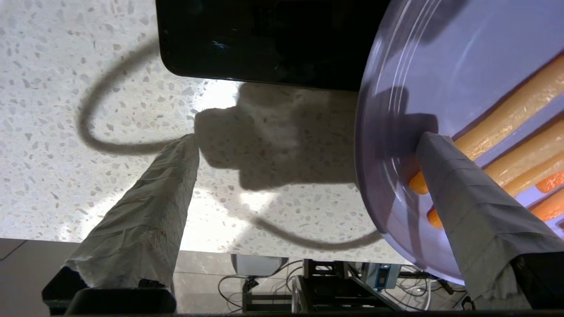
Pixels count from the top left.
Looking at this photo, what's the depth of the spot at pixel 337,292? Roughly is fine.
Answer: About 645 millimeters
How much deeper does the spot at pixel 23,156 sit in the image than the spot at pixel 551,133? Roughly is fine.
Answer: About 24 millimeters
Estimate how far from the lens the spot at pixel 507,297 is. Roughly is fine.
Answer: About 68 millimeters
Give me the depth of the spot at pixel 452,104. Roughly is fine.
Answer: About 117 millimeters
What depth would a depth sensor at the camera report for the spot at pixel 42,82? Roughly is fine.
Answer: About 123 millimeters
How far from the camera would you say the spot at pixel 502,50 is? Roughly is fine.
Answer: About 105 millimeters
